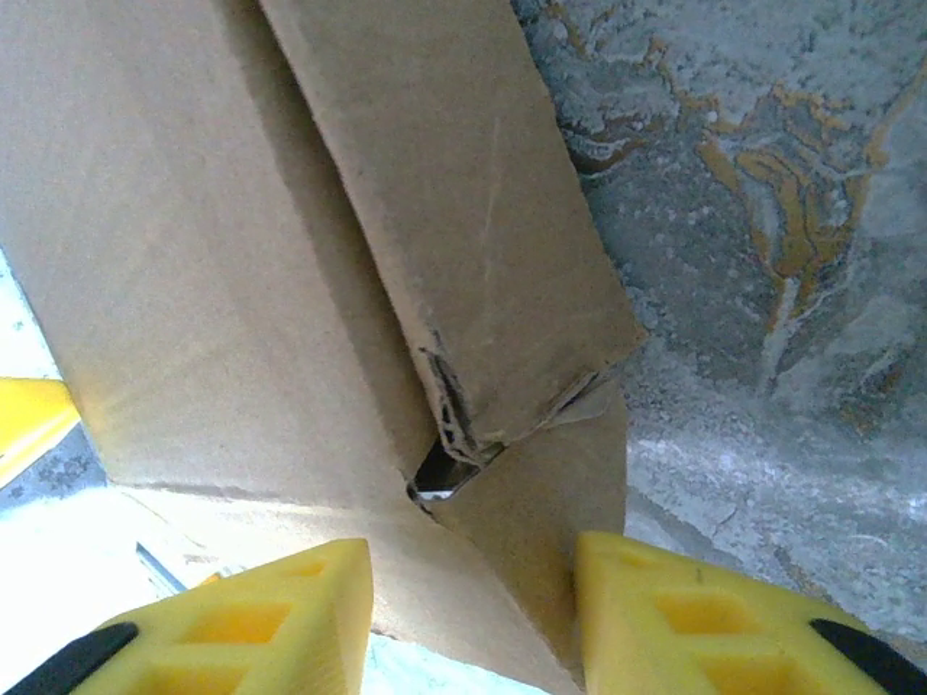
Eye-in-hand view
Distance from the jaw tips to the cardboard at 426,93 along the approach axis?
approximately 2.3 centimetres
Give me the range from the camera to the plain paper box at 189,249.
approximately 12.2 centimetres
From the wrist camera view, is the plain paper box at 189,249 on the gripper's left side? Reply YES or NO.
YES
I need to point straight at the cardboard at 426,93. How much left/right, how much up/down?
left by 0.7 centimetres and up by 7.0 centimetres
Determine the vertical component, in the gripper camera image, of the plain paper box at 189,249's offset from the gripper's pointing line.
up by 3.9 centimetres
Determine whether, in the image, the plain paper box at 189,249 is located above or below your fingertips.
above
